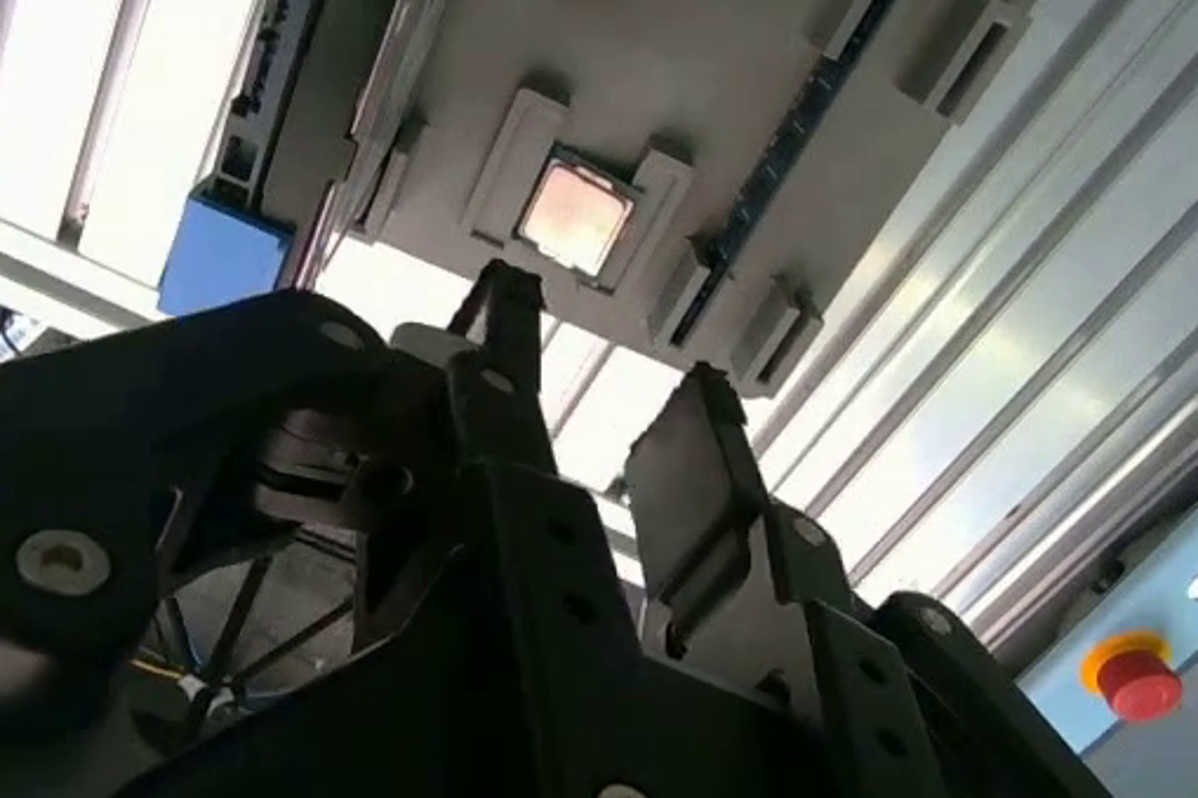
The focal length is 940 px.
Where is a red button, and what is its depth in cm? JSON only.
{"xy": [1140, 686], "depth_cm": 37.9}
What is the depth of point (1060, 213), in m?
0.34
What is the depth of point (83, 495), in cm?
7.4
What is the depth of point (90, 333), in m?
0.37
